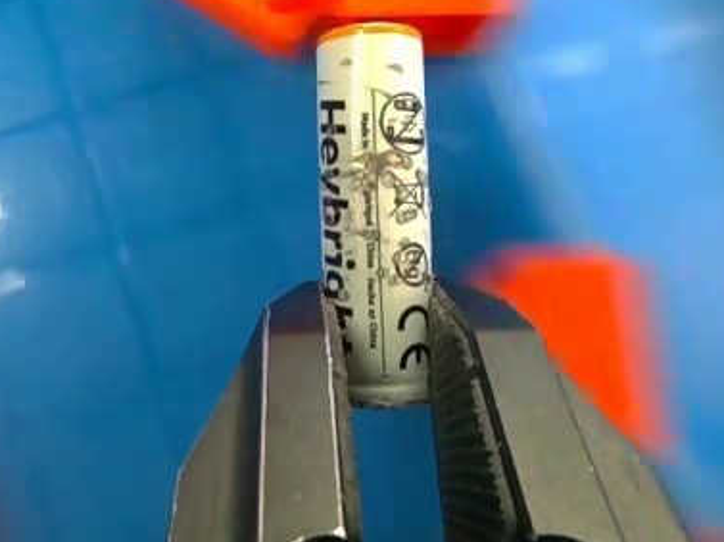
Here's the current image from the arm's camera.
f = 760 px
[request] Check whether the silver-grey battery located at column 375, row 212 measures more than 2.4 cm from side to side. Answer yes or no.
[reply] No.
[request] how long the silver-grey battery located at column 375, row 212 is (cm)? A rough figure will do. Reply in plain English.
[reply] Roughly 5 cm.
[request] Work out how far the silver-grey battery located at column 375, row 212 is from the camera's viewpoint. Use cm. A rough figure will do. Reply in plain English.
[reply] About 9 cm from the camera.
